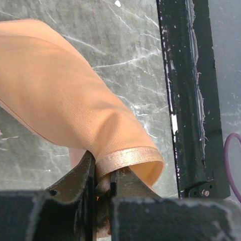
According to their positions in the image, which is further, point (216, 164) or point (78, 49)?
point (216, 164)

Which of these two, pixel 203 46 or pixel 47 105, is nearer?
pixel 47 105

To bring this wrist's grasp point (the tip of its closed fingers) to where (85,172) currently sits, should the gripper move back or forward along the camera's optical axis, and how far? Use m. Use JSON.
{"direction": "back", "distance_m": 0.057}

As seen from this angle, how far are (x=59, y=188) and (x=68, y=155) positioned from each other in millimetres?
222

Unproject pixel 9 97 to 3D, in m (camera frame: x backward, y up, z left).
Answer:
(-0.164, 0.018, 0.085)

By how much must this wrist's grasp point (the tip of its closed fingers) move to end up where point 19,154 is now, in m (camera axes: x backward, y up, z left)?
(-0.112, -0.024, 0.115)

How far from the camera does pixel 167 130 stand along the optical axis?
367mm

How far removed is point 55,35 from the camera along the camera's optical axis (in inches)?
9.63

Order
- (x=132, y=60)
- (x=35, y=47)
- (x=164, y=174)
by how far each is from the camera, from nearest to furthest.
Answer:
(x=35, y=47) < (x=132, y=60) < (x=164, y=174)

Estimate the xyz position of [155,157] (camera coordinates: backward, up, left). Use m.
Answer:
(-0.119, -0.020, -0.019)

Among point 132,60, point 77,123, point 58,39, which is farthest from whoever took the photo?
point 132,60

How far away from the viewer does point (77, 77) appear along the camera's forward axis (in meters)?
0.152

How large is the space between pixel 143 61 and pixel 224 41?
198 mm

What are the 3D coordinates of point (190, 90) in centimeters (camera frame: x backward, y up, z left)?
(-38.6, 5.4, -12.3)

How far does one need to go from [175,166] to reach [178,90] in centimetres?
13.2

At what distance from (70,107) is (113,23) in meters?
0.229

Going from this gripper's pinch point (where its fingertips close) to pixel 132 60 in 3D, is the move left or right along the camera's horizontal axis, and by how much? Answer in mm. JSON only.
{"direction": "right", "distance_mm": 27}

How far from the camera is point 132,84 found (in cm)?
33.4

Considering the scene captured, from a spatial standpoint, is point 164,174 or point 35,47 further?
point 164,174

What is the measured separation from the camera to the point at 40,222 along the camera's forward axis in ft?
0.101

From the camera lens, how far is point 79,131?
0.127m

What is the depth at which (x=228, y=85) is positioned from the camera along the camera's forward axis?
1.421 feet

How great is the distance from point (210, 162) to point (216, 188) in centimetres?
5.4

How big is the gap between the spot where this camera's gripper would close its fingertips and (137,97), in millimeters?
200

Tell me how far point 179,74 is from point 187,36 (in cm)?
7.0

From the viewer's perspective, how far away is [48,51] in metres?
0.171

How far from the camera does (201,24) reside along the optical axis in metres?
0.397
